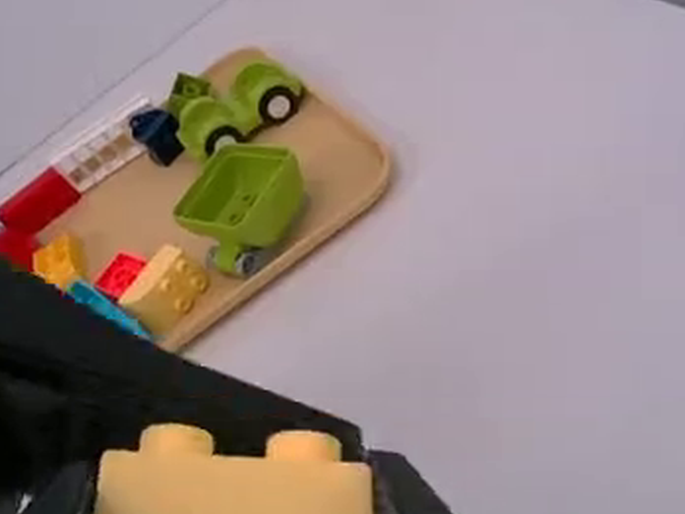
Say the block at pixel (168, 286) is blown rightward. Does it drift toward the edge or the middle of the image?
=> The middle.
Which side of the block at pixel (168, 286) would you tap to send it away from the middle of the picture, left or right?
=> Right.
